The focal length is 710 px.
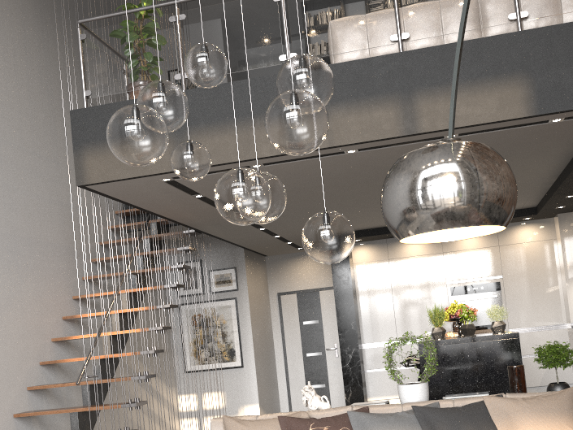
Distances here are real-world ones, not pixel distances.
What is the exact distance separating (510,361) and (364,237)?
11.6 ft

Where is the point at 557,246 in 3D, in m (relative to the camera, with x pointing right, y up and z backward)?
(3.56, -0.41, -9.24)

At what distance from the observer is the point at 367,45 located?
5364 millimetres

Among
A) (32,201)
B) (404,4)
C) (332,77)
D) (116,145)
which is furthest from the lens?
(32,201)

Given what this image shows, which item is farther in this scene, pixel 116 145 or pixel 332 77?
pixel 332 77

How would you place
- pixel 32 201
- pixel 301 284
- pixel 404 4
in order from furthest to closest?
pixel 301 284 > pixel 32 201 > pixel 404 4

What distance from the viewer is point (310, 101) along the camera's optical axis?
2.60m

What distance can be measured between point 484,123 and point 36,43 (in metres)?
5.00

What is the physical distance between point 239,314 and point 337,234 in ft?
23.2

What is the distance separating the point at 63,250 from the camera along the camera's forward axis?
7.60 m

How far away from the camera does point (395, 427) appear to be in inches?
162

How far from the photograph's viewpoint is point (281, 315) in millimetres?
11005

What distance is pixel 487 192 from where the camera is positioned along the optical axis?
1554 millimetres

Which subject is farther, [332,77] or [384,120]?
[384,120]

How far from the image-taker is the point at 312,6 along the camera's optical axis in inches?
217

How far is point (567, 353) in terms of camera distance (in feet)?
14.7

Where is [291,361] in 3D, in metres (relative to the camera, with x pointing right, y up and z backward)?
(0.07, -2.27, -10.87)

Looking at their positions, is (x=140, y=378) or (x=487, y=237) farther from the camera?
(x=487, y=237)

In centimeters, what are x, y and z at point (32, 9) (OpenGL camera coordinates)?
(-265, 212, -783)

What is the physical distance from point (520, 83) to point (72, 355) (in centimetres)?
513

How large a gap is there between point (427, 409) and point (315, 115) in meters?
2.30

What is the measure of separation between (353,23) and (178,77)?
1.39 m

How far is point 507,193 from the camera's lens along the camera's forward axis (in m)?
1.59
